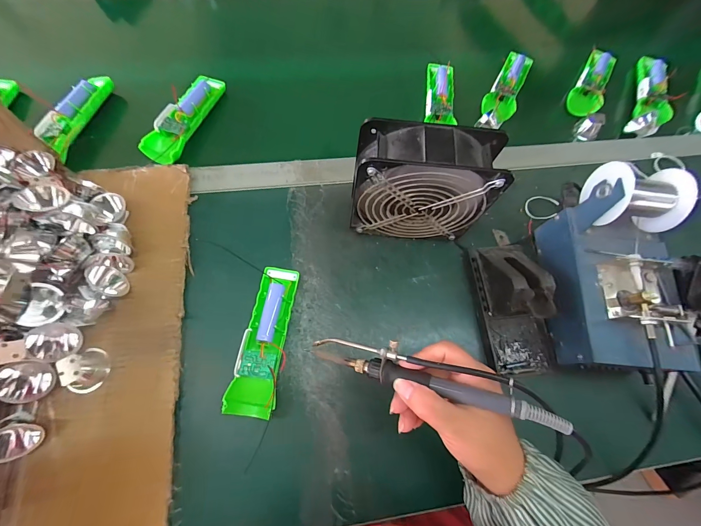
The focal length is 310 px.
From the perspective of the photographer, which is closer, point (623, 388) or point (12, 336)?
point (12, 336)

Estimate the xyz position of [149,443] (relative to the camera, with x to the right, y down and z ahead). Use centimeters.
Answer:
(-20.2, 18.2, 30.9)

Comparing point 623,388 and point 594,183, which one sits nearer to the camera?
point 594,183

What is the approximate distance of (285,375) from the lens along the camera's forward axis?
1.142 ft

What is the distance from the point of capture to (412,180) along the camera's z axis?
296mm

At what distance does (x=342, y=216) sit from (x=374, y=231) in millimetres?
49

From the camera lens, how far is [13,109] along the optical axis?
472 millimetres

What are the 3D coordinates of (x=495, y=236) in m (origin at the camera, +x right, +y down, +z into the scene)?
(0.202, -0.036, 0.428)

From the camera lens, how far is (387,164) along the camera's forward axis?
0.284m

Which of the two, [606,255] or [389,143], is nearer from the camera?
[389,143]

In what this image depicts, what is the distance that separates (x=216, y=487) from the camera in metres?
0.309

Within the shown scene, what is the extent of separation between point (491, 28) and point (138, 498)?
1293mm

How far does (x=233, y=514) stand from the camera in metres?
0.303

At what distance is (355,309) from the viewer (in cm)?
38.0

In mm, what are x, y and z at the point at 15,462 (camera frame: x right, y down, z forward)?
(-321, 192, 295)

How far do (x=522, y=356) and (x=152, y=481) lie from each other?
41.6 cm

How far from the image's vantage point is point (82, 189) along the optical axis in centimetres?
37.1

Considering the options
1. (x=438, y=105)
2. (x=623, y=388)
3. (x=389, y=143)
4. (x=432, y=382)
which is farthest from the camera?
(x=438, y=105)

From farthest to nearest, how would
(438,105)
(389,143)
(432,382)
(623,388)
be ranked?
1. (438,105)
2. (623,388)
3. (389,143)
4. (432,382)

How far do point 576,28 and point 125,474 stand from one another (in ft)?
4.122

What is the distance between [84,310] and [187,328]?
104 millimetres

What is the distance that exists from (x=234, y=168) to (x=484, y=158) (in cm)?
33.1

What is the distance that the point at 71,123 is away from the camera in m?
0.425
